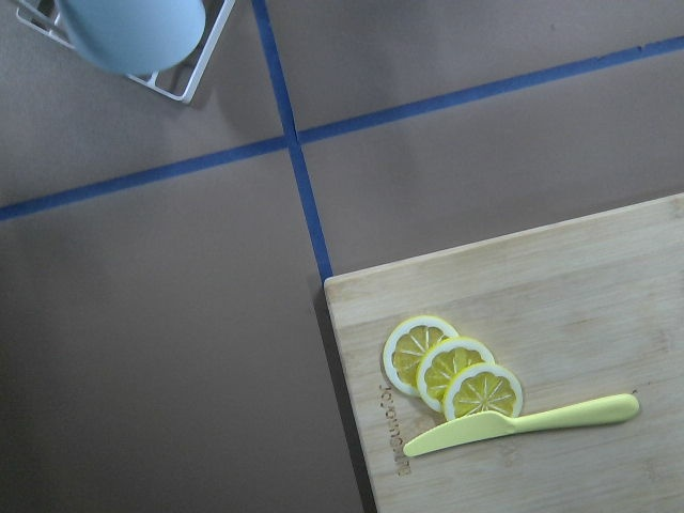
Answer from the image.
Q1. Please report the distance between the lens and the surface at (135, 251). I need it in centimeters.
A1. 37.3 centimetres

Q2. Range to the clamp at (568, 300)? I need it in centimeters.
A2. Not visible

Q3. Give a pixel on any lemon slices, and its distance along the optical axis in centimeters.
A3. (451, 372), 36.6 centimetres

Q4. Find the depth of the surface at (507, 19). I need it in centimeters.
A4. 36.5 centimetres

